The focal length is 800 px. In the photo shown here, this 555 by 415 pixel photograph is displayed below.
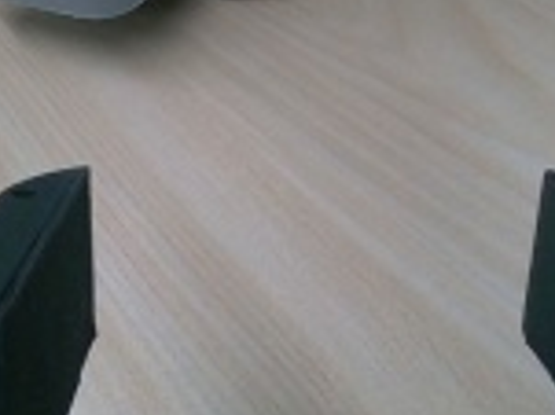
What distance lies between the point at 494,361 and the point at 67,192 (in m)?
0.095

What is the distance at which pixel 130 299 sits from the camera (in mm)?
173

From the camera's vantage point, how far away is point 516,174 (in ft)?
0.583

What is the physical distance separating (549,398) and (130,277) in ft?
0.289

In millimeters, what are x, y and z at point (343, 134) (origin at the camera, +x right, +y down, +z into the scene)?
(15, -18, 191)

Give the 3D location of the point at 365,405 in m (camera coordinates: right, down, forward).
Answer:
(0.016, 0.037, 0.153)

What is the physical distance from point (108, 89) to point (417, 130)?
0.270 feet

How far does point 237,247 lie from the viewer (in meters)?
0.177

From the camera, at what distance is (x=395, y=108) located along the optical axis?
0.194 metres

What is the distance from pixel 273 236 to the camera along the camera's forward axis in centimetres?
17.7

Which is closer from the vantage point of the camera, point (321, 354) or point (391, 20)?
point (321, 354)

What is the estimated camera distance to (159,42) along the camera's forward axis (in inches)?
8.62

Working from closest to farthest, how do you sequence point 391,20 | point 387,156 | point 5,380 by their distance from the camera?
point 5,380 < point 387,156 < point 391,20

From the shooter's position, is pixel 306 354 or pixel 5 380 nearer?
pixel 5 380

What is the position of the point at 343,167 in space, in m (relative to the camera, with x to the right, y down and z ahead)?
(0.015, -0.010, 0.186)

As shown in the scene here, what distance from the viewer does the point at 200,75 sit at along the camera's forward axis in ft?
0.686

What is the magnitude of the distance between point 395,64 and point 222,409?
3.79 inches

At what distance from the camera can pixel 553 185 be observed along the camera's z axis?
9.8 cm

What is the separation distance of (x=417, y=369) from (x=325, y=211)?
4.1 cm

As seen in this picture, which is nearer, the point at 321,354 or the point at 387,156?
the point at 321,354

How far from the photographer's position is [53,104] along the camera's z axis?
21.2 cm

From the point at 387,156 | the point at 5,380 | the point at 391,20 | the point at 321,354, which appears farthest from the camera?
the point at 391,20

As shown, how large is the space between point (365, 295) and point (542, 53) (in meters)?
0.078
